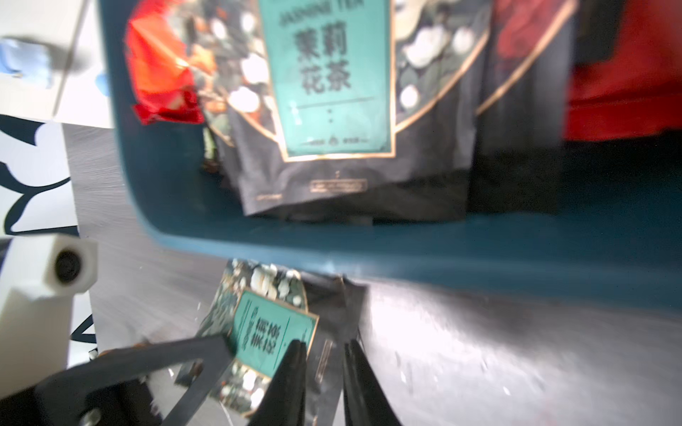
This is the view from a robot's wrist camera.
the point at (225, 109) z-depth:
95 mm.
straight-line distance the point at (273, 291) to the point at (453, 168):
114 mm.
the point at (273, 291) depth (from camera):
140 mm.
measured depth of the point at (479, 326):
106 mm.
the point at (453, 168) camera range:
70 mm.
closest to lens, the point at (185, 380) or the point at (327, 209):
The point at (327, 209).
